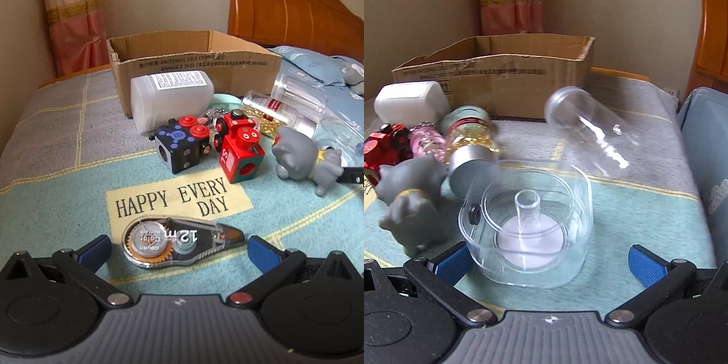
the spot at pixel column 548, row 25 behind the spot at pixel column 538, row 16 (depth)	19.1 cm
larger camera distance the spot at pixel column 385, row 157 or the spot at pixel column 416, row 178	The spot at pixel column 385, row 157
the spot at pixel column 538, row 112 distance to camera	26.7 cm
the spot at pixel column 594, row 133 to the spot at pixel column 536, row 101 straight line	8.6 cm
